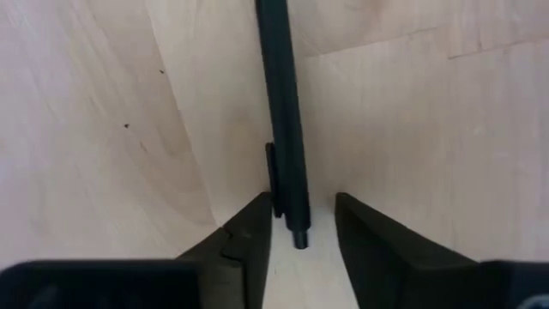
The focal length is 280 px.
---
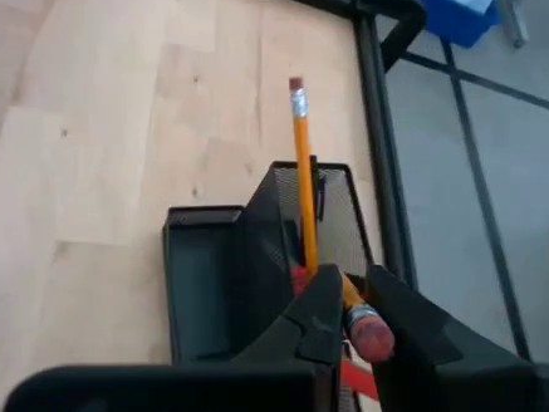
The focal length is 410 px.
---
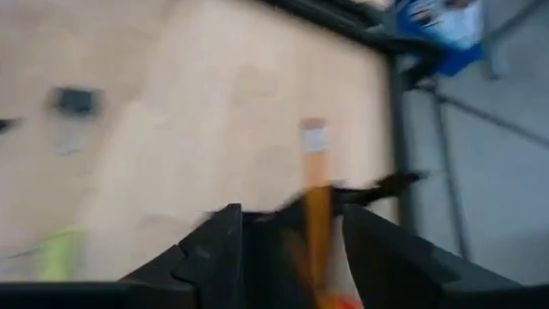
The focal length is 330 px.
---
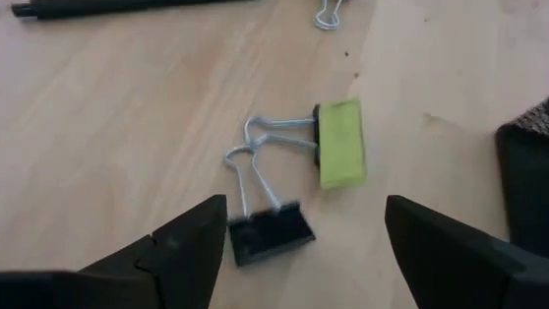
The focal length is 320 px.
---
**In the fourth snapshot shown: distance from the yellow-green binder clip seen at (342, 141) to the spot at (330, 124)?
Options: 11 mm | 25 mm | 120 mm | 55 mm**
11 mm

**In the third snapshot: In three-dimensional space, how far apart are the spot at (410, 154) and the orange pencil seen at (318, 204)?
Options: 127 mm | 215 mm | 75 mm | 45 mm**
215 mm

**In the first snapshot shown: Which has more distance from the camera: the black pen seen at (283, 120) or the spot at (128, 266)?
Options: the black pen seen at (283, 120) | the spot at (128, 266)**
the black pen seen at (283, 120)

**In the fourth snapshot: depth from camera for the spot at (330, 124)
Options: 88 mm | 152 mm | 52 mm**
152 mm

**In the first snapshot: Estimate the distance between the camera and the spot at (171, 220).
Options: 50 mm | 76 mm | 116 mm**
116 mm

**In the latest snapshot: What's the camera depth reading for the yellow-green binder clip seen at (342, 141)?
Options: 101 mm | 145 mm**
145 mm

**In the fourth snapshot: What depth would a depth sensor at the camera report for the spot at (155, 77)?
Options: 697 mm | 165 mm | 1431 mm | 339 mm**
165 mm

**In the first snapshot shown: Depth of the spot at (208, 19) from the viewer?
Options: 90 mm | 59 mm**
90 mm

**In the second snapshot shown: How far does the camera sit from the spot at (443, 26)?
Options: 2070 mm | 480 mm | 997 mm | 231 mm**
2070 mm

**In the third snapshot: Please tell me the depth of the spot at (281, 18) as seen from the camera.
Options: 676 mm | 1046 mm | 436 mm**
436 mm

